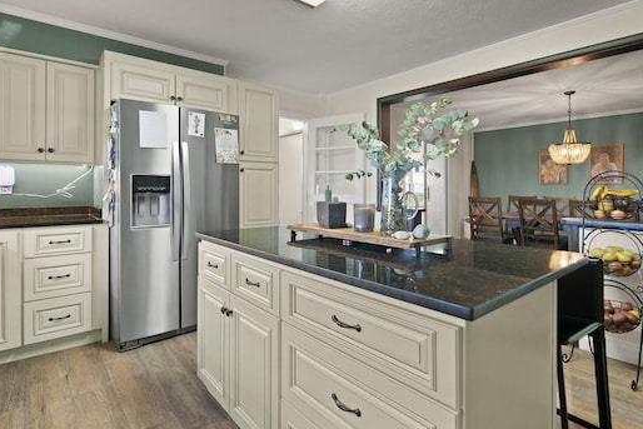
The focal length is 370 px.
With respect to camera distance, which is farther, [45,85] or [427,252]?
[45,85]

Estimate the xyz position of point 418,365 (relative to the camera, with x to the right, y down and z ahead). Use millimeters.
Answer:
(235, 364, 912)

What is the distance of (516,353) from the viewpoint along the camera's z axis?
1027 millimetres

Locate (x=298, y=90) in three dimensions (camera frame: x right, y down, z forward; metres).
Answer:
(-0.30, -1.61, 4.73)

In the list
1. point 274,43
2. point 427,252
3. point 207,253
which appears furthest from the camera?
point 274,43

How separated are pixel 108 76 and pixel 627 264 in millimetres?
3689

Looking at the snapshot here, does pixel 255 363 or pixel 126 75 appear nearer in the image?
pixel 255 363

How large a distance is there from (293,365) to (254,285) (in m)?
0.36

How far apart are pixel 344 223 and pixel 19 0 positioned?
2705 mm

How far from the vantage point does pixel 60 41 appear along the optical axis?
2.80 metres

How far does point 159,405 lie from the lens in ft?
6.54

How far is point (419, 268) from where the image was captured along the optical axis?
3.93 feet

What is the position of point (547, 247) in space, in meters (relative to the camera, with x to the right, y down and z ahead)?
(2.61, 0.37, 4.29)

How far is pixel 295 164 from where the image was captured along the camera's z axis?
6.58 metres

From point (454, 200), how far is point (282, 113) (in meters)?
3.85

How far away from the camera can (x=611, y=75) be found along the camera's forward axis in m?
3.81

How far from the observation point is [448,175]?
667cm

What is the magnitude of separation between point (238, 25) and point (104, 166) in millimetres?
1486

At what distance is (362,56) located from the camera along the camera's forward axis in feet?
11.4

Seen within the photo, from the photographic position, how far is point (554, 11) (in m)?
2.51

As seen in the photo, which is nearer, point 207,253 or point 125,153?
point 207,253

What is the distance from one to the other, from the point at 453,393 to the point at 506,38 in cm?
308

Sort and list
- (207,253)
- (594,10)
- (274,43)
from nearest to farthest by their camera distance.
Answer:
(207,253), (594,10), (274,43)
